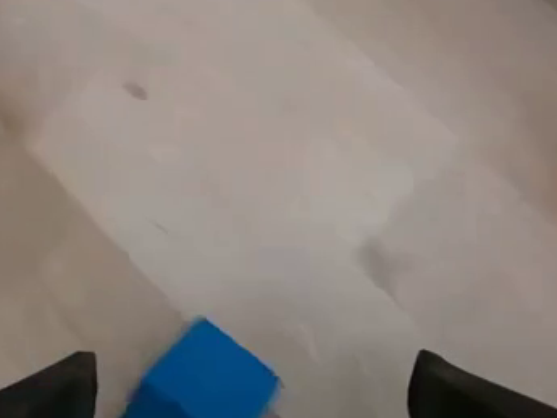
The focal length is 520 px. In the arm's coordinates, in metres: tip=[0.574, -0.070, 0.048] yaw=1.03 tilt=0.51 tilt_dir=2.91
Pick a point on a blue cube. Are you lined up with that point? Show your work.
Blue cube: at (199, 399)
Where the gripper would land: (268, 363)
Error right in the image ≈ -0.018 m
Error up in the image ≈ -0.009 m
Image right, in the arm's axes = (cos(yaw), sin(yaw)) = (cos(1.03), sin(1.03)) = (0.515, 0.857)
Image up, in the arm's axes = (-sin(yaw), cos(yaw)) = (-0.857, 0.515)
Move = error right × image right + error up × image up = -0.018 × (0.515, 0.857) + (-0.009) × (-0.857, 0.515) = (-0.002, -0.020) m
Goal = tip + move = (0.574, -0.070) + (-0.002, -0.020) = (0.572, -0.090) m
Distance to move = √((-0.002)² + (-0.020)²) = 0.02010 m
Lined up (within 0.02 m)? 0.02010 ≥ 0.02, so no
